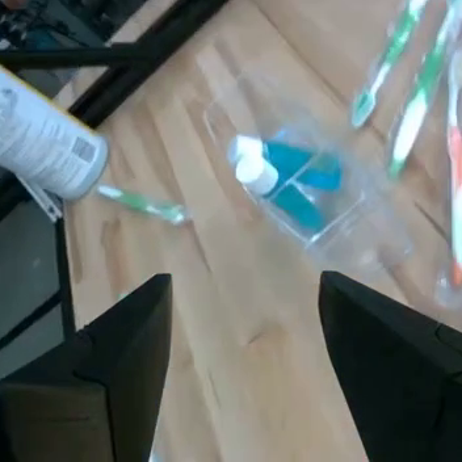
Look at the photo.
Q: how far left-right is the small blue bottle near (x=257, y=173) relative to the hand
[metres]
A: 0.021 to the right
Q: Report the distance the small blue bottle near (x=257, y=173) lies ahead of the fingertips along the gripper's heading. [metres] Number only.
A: 0.183
